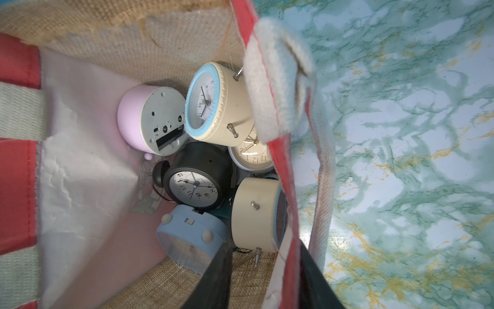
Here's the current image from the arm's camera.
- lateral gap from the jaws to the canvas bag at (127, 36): Left by 3.6 in.
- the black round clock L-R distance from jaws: Left by 3.0 in.
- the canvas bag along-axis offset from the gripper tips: 3.2 in.
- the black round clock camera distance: 8.8 in.
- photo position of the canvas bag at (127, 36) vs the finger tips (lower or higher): Higher.
